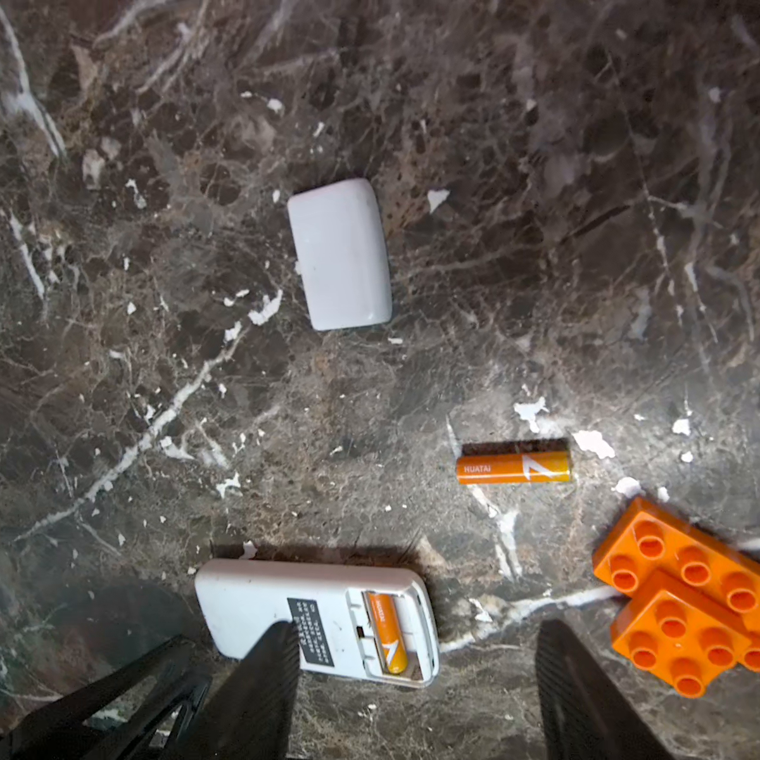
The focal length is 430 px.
how far left-right is the orange brick at [652, 542] relative to the hand
[cm]
Answer:
8.4 right
Should the end effector go left or right so it's aligned with the battery at [546, 465]?
Answer:
right
lateral offset of the black label at [314, 655] from the gripper fingers, in cm?
Answer:
4.9 left
Along the tool's pointing axis, how far past the tip is the orange brick at [652, 542], in cm?
Answer:
4.9
